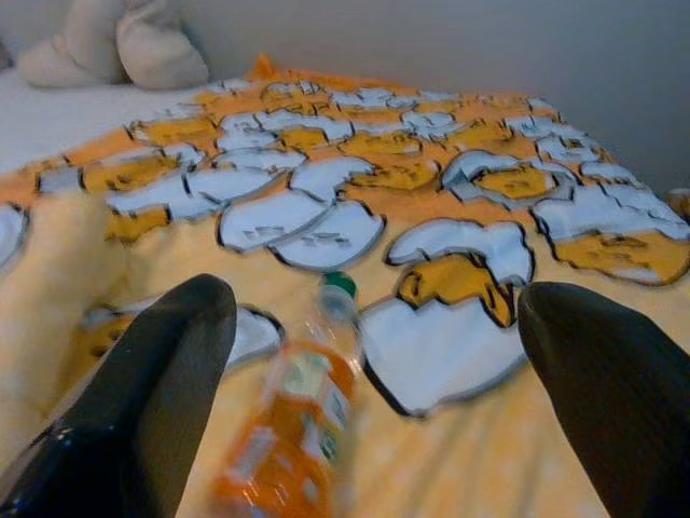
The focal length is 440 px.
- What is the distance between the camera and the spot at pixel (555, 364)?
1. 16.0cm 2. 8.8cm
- 2. 8.8cm
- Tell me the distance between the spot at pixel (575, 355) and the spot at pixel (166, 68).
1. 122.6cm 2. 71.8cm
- 1. 122.6cm
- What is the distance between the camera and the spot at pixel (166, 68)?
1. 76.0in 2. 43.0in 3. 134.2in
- 2. 43.0in
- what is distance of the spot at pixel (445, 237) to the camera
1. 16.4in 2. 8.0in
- 1. 16.4in
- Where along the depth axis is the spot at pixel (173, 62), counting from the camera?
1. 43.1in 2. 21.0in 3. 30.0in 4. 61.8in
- 1. 43.1in
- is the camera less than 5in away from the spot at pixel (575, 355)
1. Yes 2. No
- 1. Yes
